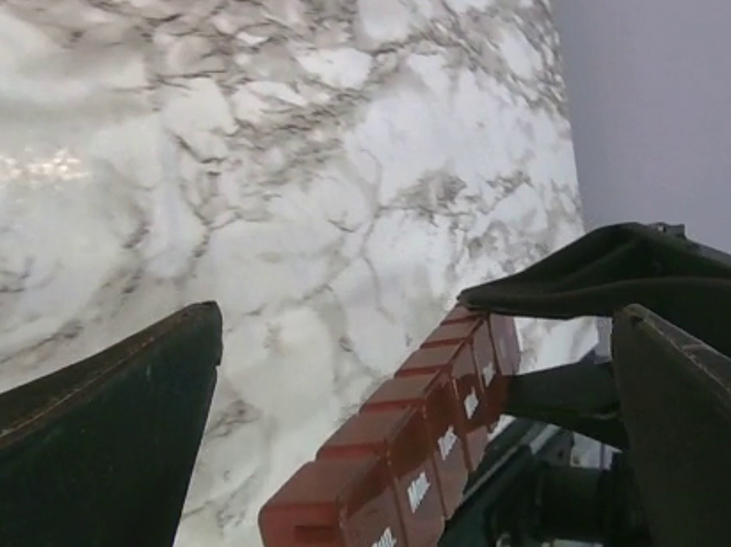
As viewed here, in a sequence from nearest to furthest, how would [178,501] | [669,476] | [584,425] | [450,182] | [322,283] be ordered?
[669,476]
[178,501]
[584,425]
[322,283]
[450,182]

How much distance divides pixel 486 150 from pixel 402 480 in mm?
451

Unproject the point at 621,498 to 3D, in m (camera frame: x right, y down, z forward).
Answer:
(0.205, 0.181, 0.549)

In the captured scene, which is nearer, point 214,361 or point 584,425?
point 214,361

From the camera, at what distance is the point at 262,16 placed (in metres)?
0.374

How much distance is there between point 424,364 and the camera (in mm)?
233

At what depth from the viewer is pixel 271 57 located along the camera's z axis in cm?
37.9

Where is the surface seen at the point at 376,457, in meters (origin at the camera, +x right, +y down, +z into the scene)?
(0.003, 0.046, 0.178)

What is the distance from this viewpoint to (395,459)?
0.609 feet

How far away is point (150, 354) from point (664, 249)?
8.28 inches

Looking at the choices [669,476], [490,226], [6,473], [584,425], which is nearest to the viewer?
[6,473]

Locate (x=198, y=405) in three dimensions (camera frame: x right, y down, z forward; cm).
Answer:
(-3.3, 2.6, 14.4)

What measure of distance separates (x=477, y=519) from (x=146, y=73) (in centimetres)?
39.8

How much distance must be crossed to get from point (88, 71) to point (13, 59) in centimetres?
3.0

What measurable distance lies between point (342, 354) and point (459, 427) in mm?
188

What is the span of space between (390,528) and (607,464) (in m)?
0.601

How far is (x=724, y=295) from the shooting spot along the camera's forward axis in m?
0.221

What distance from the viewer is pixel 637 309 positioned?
134mm

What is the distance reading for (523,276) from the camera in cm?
28.9

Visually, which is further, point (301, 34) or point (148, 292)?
point (301, 34)

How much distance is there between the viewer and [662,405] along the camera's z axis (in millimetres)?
110

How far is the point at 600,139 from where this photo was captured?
31.74 inches

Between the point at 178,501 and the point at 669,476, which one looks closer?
the point at 669,476
